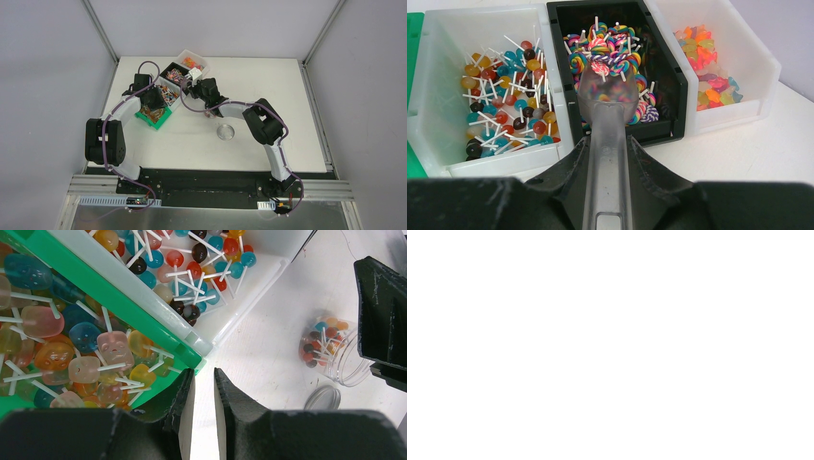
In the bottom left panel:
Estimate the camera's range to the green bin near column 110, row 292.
The z-distance from the camera to the green bin near column 110, row 292 is 4.1 inches.
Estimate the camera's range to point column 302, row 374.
The z-distance from the camera to point column 302, row 374 is 12.7 inches.
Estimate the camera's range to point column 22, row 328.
The z-distance from the camera to point column 22, row 328 is 5.1 inches.
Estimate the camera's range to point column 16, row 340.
The z-distance from the camera to point column 16, row 340 is 5.2 inches.
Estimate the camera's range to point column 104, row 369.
The z-distance from the camera to point column 104, row 369 is 6.2 inches.
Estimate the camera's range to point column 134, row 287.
The z-distance from the camera to point column 134, row 287 is 4.2 inches.
